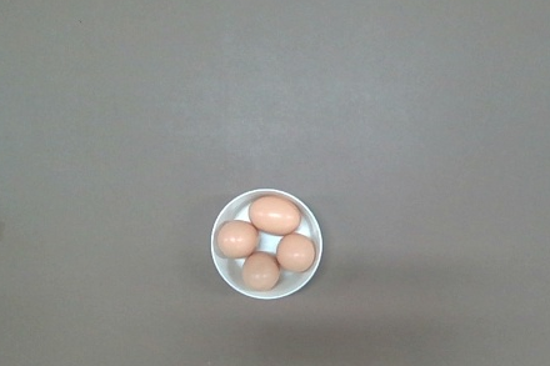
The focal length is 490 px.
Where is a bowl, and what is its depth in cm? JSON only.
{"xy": [291, 282], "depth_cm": 53.2}
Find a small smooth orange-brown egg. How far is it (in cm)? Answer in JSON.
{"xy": [296, 249], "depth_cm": 51.7}
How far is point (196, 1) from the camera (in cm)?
53.2
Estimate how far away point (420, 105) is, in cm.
54.1
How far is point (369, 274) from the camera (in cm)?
56.7
